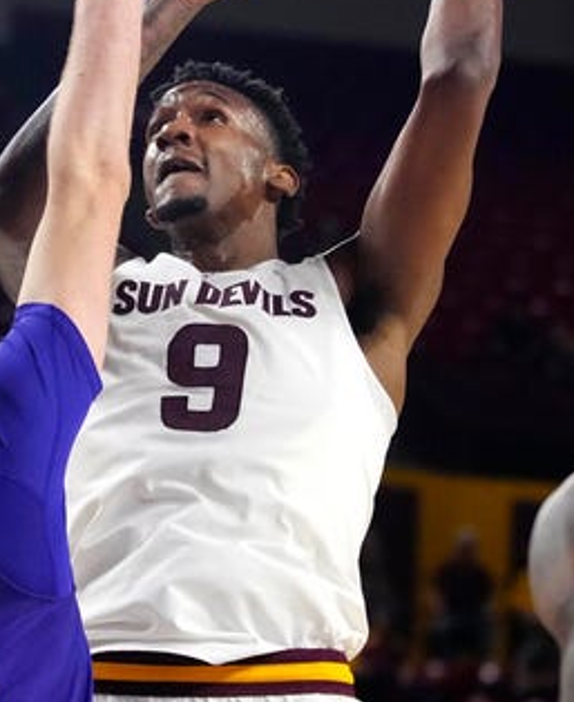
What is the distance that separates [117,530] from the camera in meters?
4.40

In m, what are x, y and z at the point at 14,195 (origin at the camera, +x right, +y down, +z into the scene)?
(-0.56, -0.32, 4.80)

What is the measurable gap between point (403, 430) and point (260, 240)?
458 inches

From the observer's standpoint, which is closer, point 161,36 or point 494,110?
point 161,36

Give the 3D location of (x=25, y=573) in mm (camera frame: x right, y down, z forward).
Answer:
(-374, 318, 3360)

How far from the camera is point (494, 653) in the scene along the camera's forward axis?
562 inches

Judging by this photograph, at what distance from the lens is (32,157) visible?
15.7 feet

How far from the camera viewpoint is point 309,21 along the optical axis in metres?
21.7

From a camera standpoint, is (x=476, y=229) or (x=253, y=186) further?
(x=476, y=229)

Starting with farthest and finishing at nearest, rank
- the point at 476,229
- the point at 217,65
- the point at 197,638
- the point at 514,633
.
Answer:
the point at 476,229, the point at 514,633, the point at 217,65, the point at 197,638

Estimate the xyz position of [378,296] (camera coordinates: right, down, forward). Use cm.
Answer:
(18, -11, 475)

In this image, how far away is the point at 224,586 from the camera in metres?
4.30

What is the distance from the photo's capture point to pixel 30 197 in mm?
4810

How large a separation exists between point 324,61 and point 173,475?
16967 millimetres

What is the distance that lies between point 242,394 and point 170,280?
354 mm

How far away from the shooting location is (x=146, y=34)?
15.7 ft

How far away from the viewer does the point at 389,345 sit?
470 centimetres

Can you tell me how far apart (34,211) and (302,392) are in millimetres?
726

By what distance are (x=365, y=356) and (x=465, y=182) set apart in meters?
0.42

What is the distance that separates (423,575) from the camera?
1644cm

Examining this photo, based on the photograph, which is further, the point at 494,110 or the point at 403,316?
the point at 494,110

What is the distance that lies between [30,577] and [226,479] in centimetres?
106

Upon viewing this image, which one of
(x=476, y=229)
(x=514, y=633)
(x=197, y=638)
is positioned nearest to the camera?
(x=197, y=638)
